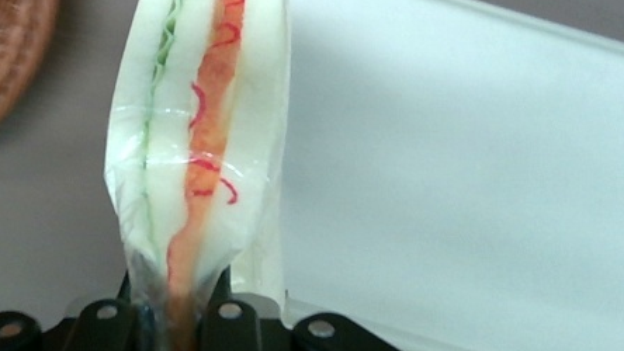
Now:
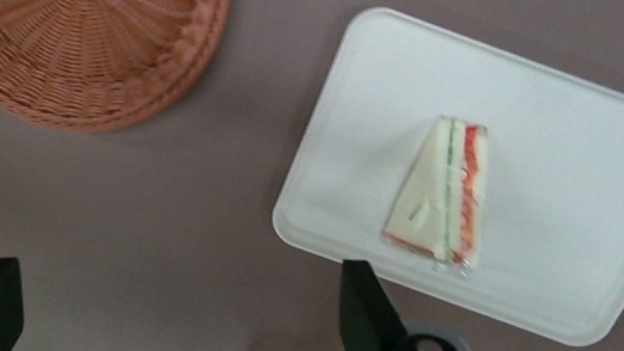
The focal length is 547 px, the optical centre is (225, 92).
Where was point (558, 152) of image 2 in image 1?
[589, 153]
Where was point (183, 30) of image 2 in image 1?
[19, 10]
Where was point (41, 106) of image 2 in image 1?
out of view
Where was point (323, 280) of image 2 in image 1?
hidden
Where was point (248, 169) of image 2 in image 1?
hidden
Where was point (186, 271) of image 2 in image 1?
hidden
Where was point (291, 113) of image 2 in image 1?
hidden
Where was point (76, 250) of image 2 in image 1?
out of view
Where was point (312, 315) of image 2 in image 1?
out of view
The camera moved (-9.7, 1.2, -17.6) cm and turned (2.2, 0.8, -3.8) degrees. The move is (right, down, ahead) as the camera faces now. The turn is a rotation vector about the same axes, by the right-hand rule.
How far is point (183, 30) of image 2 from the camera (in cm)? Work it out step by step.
Same point in image 1: (19, 10)
Lens distortion: small
With the camera's turn undone = (19, 10) rotated by (-2.2, -0.8, 3.8) degrees = (17, 17)
Shift in x = 17 - 183 = -166 px
Pixels from centre = 17 - 225 = -208 px
Depth = (focal length × move right - pixels from centre × move ahead) / shift = (547 × (-9.7) - (-208) × (-17.6)) / (-166) = (-5305.9 - 3660.8) / (-166) = -8966.7 / (-166) = 54.0 cm
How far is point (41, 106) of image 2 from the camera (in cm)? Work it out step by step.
Same point in image 1: out of view, so can't triangulate
Depth by eye ≈ 53.8 cm
